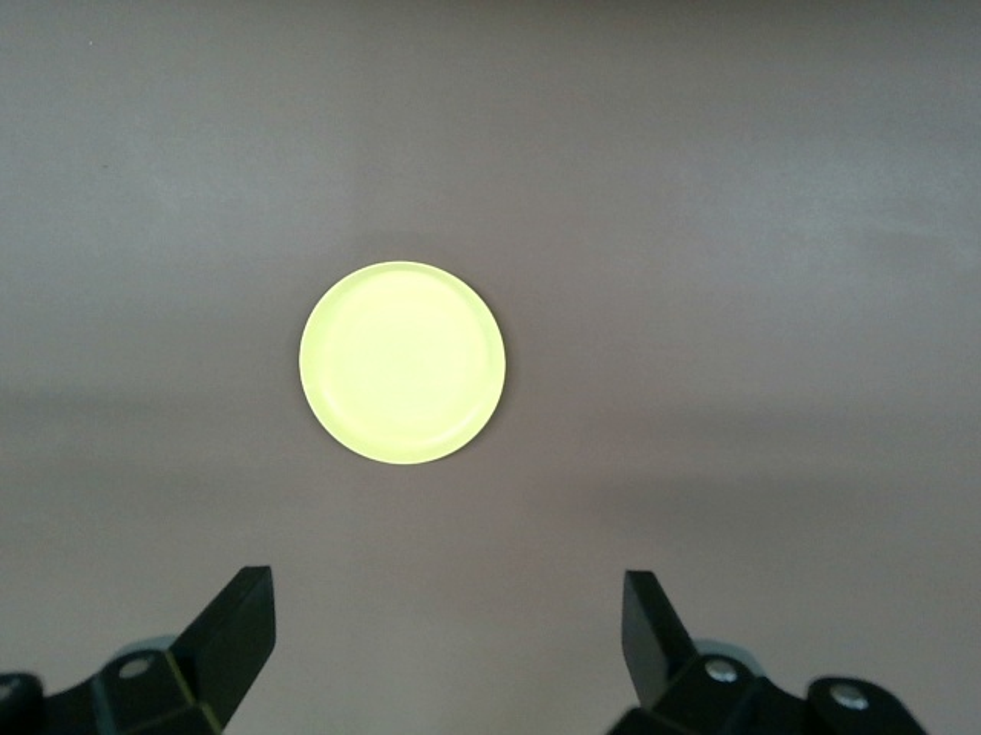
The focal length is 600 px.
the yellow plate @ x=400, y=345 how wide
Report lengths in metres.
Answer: 0.19
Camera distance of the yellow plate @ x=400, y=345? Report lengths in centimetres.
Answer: 54
